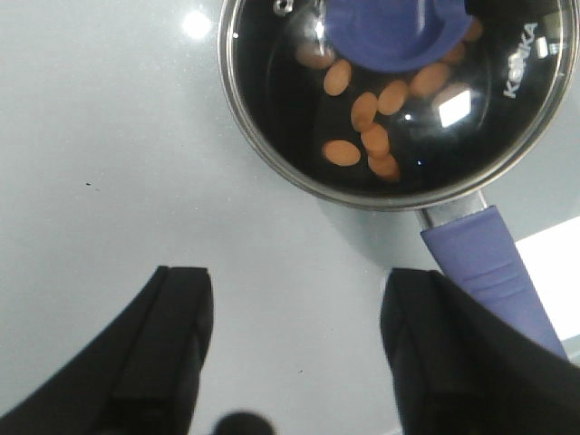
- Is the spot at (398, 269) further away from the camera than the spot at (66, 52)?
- no
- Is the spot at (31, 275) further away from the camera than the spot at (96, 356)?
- yes
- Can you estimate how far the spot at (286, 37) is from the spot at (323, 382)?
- 0.239m
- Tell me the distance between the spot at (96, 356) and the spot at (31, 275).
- 0.308m
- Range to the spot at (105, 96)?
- 0.337m
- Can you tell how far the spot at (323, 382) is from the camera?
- 0.303m
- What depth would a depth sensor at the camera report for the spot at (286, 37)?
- 0.312m
